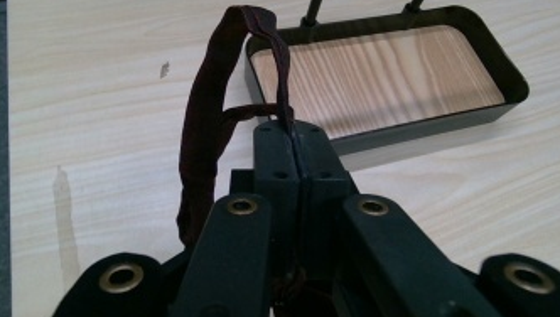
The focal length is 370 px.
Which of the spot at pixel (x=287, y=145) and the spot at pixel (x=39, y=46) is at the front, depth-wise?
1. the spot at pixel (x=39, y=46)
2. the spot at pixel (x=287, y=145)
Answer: 2. the spot at pixel (x=287, y=145)
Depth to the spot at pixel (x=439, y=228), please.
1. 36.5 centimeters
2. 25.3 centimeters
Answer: 2. 25.3 centimeters
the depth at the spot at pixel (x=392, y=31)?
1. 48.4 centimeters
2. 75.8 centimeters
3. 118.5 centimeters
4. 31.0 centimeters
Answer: 4. 31.0 centimeters
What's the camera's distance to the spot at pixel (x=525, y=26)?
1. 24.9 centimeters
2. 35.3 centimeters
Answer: 2. 35.3 centimeters
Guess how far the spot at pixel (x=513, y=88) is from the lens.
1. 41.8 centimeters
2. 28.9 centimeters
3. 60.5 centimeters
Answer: 2. 28.9 centimeters
